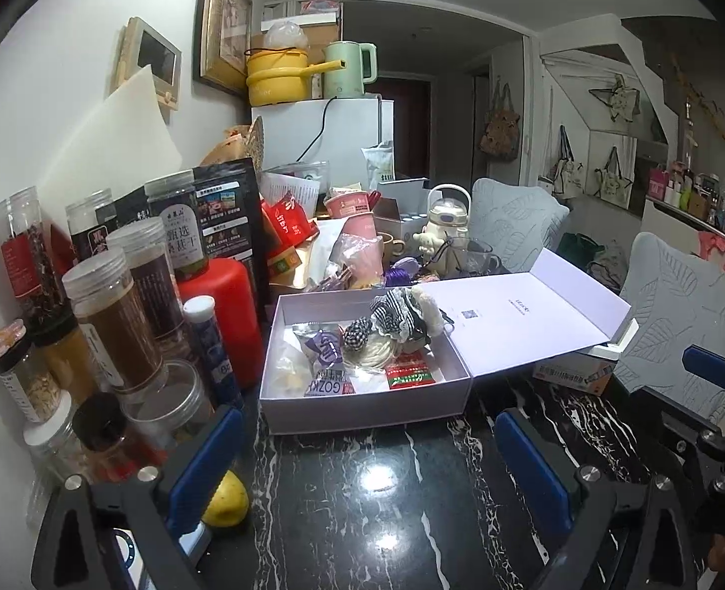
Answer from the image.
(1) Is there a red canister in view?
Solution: Yes.
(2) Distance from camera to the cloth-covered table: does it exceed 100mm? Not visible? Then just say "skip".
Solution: skip
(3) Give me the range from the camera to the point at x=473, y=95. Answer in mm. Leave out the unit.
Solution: 2622
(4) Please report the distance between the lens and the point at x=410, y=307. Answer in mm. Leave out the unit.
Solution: 375
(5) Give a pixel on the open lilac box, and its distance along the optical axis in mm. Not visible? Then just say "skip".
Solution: x=368, y=411, 300mm
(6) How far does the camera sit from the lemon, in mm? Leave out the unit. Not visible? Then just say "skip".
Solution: 189
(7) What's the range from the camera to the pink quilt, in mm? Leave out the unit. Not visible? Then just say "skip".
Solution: skip
